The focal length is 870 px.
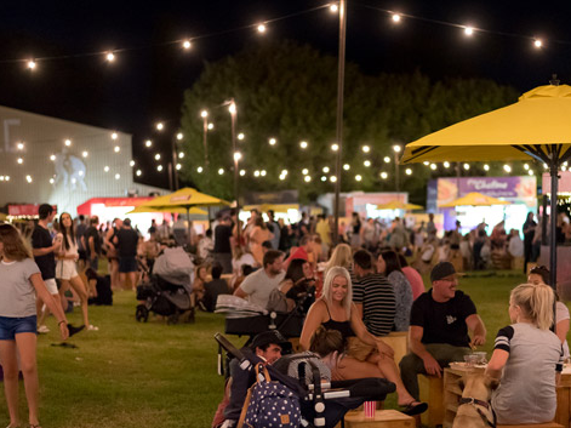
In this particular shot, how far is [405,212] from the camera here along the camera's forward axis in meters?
42.9

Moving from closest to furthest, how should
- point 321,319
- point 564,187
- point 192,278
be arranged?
1. point 321,319
2. point 192,278
3. point 564,187

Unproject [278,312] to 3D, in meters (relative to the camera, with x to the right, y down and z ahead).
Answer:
(-0.08, 1.02, 8.98)

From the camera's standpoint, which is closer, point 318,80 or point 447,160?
point 447,160

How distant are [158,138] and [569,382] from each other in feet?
223

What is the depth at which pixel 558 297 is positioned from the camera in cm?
739

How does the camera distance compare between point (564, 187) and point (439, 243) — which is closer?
point (564, 187)

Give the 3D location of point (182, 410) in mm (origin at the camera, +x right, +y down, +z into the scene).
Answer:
(-931, 1775, 7822)

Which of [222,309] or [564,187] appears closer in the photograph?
[222,309]

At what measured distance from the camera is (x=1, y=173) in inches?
1805

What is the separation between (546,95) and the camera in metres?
7.04

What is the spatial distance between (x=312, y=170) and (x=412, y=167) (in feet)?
22.0

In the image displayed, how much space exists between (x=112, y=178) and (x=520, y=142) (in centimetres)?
4332

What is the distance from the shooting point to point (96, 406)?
8099mm

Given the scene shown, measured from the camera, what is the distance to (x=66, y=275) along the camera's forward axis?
42.3 feet

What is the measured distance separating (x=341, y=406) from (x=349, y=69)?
55369 mm

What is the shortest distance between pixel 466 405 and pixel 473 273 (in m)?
20.0

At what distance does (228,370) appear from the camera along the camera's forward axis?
20.6 feet

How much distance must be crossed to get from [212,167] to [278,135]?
476cm

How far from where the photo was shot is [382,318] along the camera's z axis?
7908mm

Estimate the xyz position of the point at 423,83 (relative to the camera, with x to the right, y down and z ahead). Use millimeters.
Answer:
(9511, -9009, 59510)

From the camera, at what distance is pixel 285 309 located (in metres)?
9.01

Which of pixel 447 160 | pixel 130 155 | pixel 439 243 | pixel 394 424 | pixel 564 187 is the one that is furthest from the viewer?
pixel 130 155
